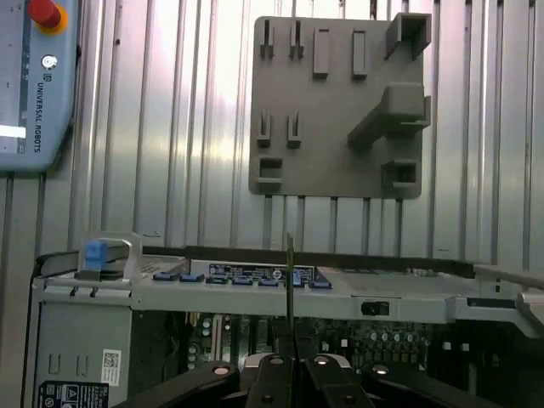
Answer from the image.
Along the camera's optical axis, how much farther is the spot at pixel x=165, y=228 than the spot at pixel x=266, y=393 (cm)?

Roughly 31.3 cm.

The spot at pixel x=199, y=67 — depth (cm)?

Roughly 41.5 cm.

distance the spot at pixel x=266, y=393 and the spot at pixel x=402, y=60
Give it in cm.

Roughly 42.4 cm.

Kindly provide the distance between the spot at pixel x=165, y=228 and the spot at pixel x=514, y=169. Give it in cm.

Roughly 43.4 cm.

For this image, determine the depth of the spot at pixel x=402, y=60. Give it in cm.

Roughly 40.8 cm.

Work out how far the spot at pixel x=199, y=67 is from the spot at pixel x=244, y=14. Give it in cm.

Roughly 8.9 cm.

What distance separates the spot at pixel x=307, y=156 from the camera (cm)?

Roughly 40.4 cm.

